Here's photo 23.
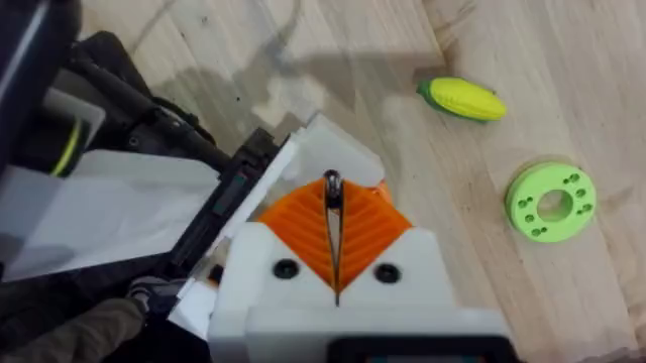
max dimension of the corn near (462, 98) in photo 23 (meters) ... 0.09
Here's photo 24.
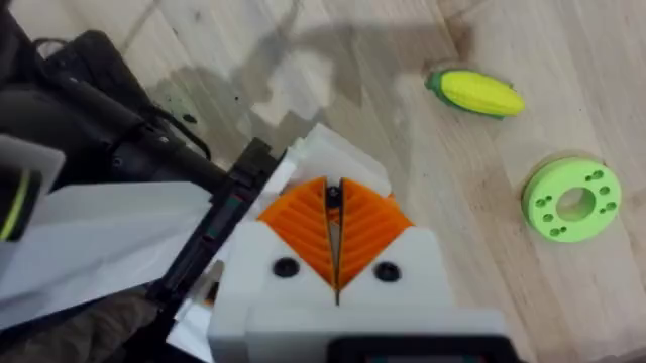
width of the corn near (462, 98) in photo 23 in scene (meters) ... 0.03
